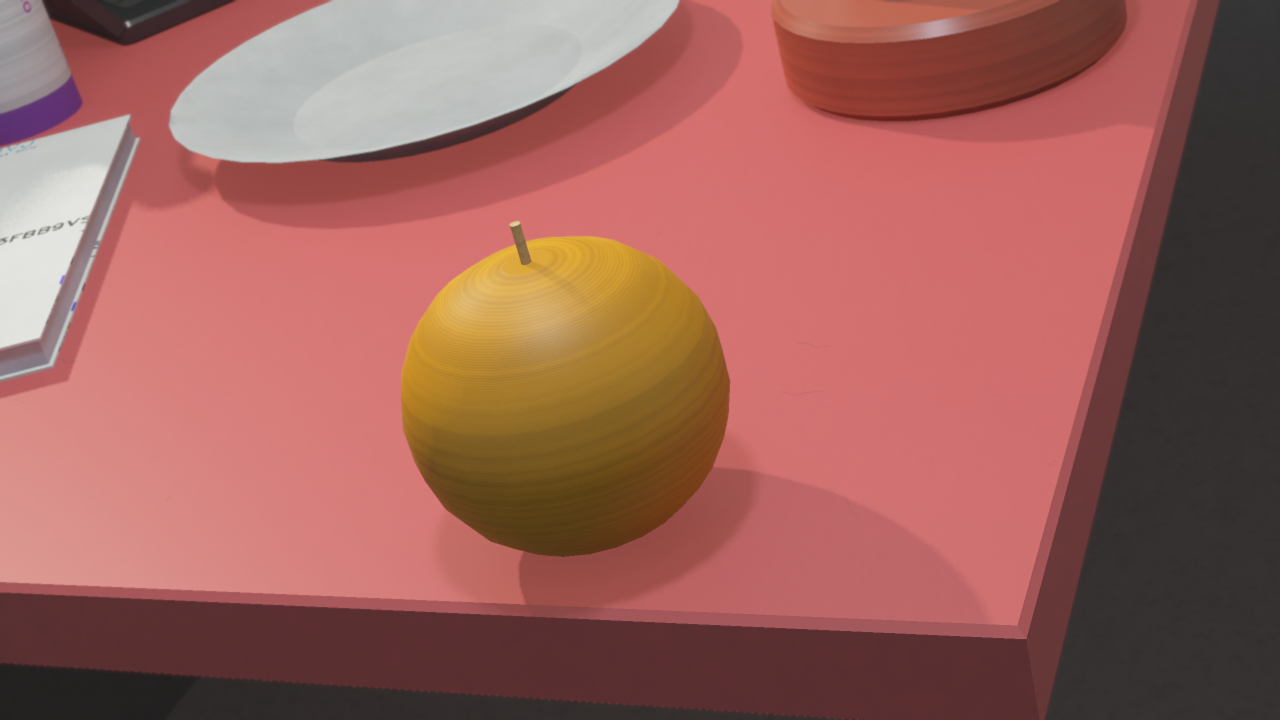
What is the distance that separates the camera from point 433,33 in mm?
820

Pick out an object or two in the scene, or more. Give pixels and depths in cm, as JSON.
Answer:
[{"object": "plate", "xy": [401, 75], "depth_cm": 78.3}]

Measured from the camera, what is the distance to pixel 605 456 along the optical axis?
15.97 inches

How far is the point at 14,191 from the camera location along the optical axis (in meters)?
0.745

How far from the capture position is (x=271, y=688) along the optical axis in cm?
146.6

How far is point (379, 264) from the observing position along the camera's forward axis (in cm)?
62.6

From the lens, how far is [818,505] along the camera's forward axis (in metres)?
0.441

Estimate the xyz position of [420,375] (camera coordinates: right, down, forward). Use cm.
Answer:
(-5.1, 0.4, 42.0)

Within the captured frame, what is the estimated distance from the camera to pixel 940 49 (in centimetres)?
60.5

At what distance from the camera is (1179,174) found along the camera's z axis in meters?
1.864

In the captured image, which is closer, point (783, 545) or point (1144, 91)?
point (783, 545)

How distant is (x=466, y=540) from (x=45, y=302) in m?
0.245

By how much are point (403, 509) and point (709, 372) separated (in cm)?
10.7

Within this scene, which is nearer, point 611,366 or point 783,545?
point 611,366

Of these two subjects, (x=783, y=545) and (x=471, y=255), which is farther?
(x=471, y=255)

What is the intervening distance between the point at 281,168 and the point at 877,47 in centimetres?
25.5

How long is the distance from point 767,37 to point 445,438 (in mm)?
362

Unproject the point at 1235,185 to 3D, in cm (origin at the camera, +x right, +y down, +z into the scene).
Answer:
(59.4, -17.4, 181.6)
